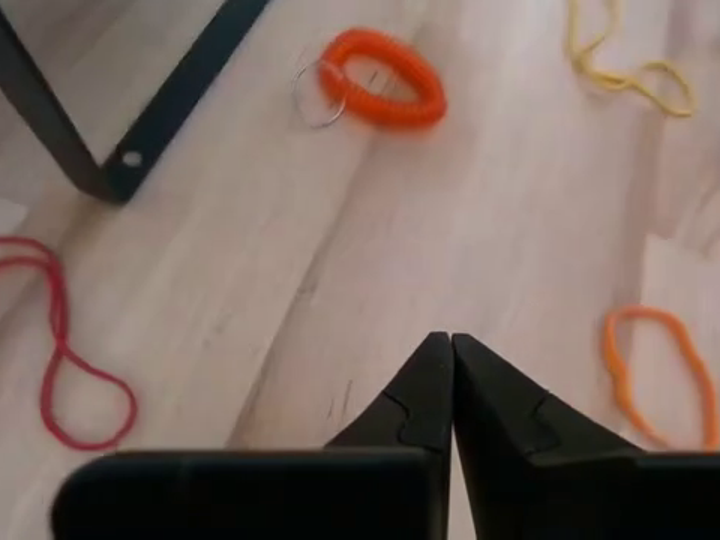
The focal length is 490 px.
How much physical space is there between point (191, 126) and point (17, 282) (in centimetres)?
8.1

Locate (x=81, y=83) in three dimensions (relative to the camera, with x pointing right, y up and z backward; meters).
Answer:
(-0.106, 0.072, -0.196)

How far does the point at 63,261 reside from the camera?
172 millimetres

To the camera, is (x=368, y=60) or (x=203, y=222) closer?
(x=203, y=222)

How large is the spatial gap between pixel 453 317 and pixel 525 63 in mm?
146

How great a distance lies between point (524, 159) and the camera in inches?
8.75

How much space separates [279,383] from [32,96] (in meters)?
0.11

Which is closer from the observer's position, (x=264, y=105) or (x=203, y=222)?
(x=203, y=222)

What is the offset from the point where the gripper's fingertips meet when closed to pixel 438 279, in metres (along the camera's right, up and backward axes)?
(0.011, 0.016, -0.085)

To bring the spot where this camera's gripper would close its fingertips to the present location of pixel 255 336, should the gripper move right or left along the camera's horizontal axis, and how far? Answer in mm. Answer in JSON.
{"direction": "left", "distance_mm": 57}

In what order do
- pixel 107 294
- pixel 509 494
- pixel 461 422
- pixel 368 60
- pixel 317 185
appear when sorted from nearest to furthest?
pixel 509 494 → pixel 461 422 → pixel 107 294 → pixel 317 185 → pixel 368 60

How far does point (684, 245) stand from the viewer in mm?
222

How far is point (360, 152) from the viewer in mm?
208

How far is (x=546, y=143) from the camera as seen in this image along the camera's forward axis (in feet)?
0.75

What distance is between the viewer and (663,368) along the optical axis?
19.6 cm

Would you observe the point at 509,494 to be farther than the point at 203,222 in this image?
No

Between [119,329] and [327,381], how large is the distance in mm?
71

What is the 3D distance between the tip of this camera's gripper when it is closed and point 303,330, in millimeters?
80

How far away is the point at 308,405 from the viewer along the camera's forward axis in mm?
168

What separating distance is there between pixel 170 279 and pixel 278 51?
0.369 ft

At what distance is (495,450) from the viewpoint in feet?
0.22

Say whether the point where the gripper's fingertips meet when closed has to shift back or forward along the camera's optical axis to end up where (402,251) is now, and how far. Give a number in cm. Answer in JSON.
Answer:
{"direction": "forward", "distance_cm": 8.7}

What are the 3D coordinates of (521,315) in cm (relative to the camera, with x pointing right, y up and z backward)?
(6.6, -1.9, -19.4)

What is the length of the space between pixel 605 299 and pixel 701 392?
57 mm

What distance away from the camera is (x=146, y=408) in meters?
0.16

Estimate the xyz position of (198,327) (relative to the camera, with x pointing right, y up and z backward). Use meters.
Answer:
(-0.054, -0.020, -0.171)

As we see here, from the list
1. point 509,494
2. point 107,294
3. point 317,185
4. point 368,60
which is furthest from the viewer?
point 368,60
